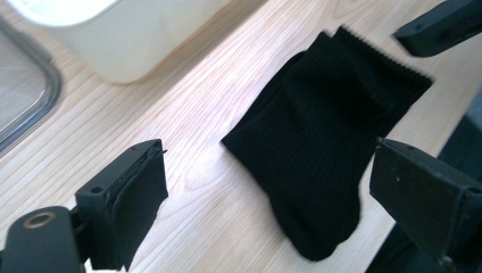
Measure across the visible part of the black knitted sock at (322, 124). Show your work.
Actual span ≈ 12.7 cm
Opposite edges: (272, 211), (369, 46)
Apparent span = √((369 − 272)² + (211 − 46)²) = 191 px
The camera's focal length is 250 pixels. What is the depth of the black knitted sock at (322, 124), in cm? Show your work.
Depth = focal length × actual span ÷ apparent span = 250 × 12.7 ÷ 191 = 16.6 cm
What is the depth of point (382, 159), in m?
0.086
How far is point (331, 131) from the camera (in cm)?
16.7
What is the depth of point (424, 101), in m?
0.201
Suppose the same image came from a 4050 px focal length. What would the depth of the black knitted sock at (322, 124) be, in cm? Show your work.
Depth = focal length × actual span ÷ apparent span = 4050 × 12.7 ÷ 191 = 269.3 cm
